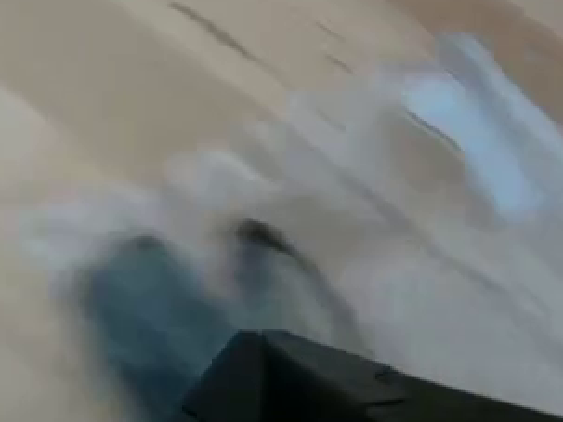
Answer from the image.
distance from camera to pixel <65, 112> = 16.6 cm.
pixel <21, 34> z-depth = 17.1 cm.
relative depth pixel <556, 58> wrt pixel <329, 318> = 5.4 cm.
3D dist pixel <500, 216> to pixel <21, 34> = 15.0 cm.
